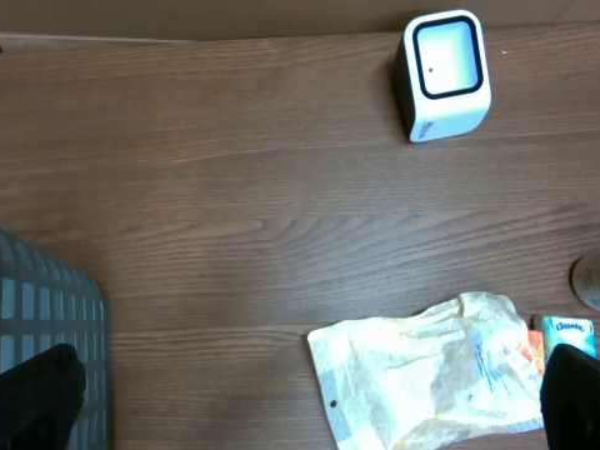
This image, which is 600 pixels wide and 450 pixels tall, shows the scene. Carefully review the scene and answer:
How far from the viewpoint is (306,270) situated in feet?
1.55

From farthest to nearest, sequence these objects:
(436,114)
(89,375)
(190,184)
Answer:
1. (190,184)
2. (436,114)
3. (89,375)

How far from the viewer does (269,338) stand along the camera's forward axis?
0.45 m

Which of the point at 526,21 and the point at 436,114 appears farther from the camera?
the point at 526,21

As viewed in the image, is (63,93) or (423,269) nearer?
(423,269)

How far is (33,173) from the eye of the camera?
1.635 feet

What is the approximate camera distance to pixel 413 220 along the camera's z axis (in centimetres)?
48.7

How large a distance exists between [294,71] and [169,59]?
16.9 centimetres

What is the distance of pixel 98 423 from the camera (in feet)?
1.27

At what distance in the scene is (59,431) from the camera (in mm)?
87

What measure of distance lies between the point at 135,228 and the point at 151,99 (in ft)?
0.57

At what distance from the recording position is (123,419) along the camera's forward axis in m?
0.43

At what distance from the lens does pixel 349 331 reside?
16.89 inches

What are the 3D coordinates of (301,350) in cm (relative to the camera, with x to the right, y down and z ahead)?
(0.2, 14.0, 45.2)

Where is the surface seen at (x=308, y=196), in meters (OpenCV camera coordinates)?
(0.010, -0.034, 0.494)

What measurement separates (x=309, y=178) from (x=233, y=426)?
0.966 feet

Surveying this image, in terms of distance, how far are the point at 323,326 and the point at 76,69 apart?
0.47 m

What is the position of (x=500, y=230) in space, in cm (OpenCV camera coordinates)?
(23.7, 0.7, 48.5)

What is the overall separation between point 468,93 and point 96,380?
0.50 metres

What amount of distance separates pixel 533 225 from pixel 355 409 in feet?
0.98

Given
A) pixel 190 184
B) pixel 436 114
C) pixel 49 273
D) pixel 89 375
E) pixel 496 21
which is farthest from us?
pixel 496 21

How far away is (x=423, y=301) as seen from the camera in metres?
0.47

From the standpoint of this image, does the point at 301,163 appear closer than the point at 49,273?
No
